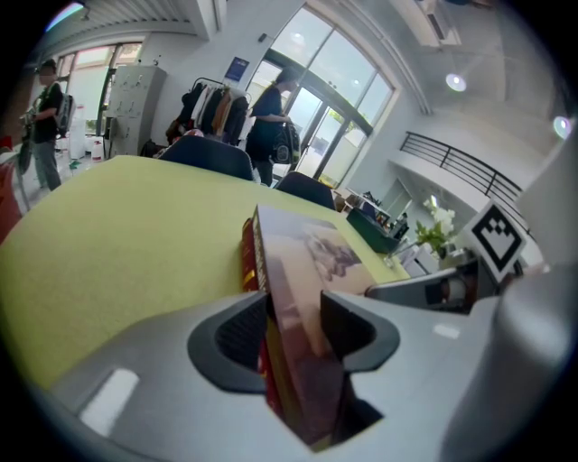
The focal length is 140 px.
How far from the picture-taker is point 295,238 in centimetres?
17.7

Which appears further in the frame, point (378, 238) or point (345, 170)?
point (345, 170)

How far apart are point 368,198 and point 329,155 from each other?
172.5 cm

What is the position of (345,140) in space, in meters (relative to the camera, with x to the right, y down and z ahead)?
(1.530, -2.425, 3.342)

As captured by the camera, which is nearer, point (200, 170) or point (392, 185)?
point (200, 170)

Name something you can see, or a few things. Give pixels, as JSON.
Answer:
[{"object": "red book", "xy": [247, 261]}]

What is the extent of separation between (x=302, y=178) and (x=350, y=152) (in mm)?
3982

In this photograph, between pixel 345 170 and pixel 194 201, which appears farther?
pixel 345 170

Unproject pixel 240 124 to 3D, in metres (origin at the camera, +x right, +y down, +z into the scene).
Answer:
(-0.844, -1.687, 1.869)

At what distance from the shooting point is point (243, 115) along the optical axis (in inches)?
71.40

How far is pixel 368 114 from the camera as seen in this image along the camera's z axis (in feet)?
9.76

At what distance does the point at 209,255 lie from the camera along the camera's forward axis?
0.593ft

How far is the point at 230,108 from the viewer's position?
173.7 cm

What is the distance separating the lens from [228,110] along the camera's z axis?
168.4cm

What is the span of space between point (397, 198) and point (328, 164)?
424.8cm

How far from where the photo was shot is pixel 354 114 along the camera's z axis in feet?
9.24

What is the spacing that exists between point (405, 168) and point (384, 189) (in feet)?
4.34

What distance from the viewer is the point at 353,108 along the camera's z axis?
8.879ft
